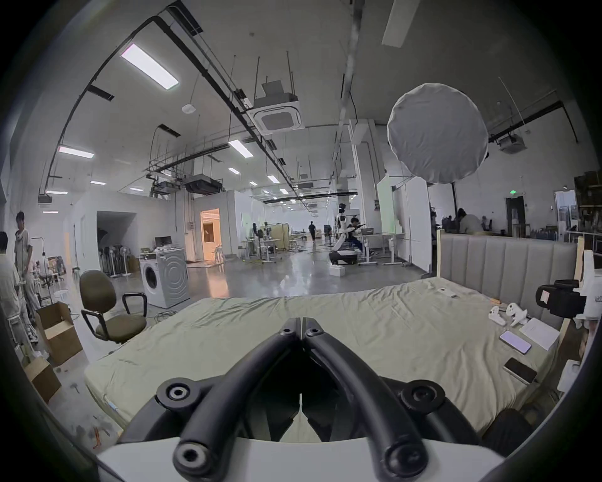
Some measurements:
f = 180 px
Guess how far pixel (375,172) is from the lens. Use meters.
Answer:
5.83m
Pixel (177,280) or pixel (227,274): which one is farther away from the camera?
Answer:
pixel (227,274)
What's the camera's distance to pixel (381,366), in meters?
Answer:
0.46m
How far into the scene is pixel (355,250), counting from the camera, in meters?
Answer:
4.70m
